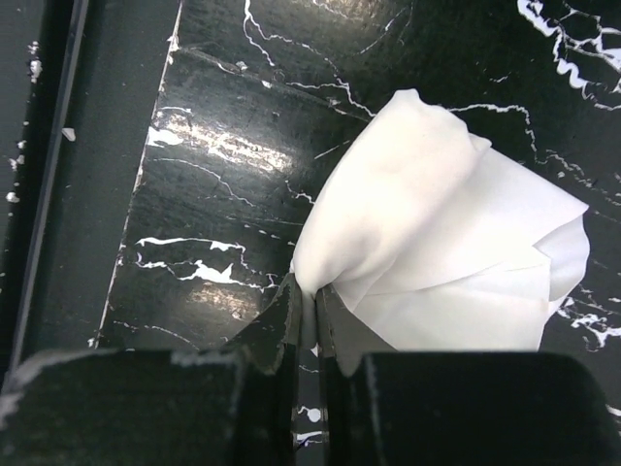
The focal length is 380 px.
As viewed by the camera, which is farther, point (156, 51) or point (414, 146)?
point (156, 51)

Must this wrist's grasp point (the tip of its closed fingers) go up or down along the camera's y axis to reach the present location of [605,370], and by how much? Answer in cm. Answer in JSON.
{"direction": "down", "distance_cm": 4.0}

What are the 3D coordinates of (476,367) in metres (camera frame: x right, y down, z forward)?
(0.014, 0.011, 0.033)

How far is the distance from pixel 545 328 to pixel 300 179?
124 millimetres

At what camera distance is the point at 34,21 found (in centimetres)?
13.2

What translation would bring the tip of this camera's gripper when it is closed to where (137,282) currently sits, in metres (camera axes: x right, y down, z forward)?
(-0.072, 0.000, 0.008)

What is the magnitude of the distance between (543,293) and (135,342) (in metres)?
0.168

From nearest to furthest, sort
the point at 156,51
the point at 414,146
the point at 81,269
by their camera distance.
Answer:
the point at 414,146
the point at 156,51
the point at 81,269

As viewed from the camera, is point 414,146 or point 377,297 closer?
point 414,146

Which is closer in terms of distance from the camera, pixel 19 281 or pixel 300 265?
pixel 300 265

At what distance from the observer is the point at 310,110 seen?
0.465ft

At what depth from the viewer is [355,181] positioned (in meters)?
0.130

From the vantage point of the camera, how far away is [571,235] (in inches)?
5.58

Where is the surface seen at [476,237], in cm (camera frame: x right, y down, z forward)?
(6.0, 0.0, 13.9)

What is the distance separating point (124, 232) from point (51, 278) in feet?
0.180

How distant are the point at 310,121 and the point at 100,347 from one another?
0.131m

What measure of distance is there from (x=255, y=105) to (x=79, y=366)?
0.124 m

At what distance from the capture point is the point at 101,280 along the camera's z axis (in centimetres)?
17.4

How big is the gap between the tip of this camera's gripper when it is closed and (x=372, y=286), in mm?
24

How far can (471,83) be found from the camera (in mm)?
140

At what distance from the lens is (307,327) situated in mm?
128

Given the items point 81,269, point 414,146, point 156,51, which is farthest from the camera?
point 81,269

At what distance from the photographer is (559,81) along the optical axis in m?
0.139

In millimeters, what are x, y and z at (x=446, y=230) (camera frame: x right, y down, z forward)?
(49, -2, 141)

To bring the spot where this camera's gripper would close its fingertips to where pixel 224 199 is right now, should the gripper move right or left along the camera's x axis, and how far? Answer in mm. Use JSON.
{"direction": "left", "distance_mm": 33}

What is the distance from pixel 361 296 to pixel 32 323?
0.519 feet

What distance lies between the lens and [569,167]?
0.147 m
